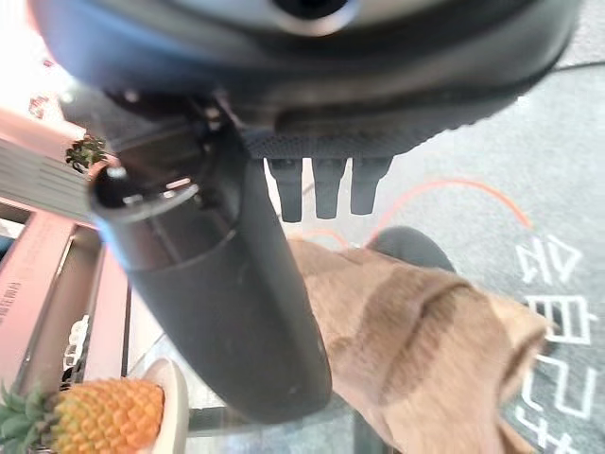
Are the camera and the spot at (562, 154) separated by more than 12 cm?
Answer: Yes.
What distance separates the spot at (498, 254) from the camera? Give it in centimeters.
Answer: 16.5 cm.
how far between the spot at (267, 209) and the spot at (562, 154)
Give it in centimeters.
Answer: 18.9 cm.
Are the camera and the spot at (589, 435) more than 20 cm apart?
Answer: No.
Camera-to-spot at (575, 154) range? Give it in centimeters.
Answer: 15.8 cm.
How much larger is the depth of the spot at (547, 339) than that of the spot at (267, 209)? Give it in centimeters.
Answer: 5.9 cm.
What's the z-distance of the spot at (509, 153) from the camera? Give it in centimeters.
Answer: 18.1 cm.
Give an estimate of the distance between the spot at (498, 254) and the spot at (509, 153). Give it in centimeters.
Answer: 6.8 cm.
